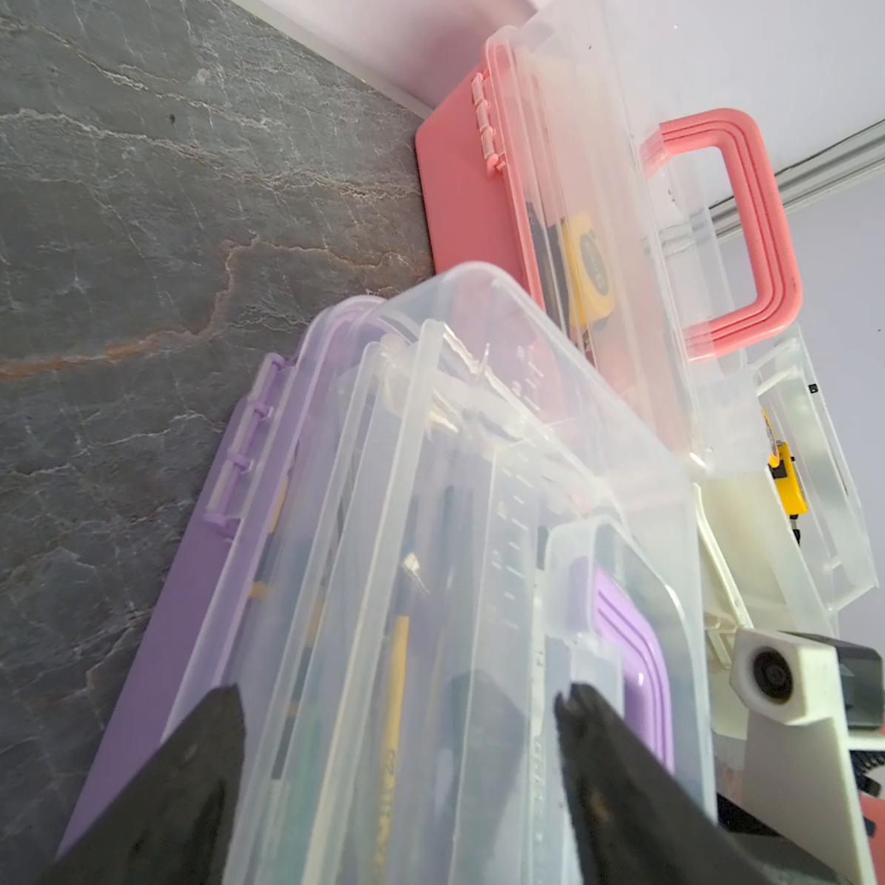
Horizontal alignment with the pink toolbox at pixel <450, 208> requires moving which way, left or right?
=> Right.
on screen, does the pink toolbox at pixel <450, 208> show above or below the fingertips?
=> In the photo, the pink toolbox at pixel <450, 208> is above the fingertips.
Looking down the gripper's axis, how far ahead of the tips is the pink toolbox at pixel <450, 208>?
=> Estimated 26.5 cm.
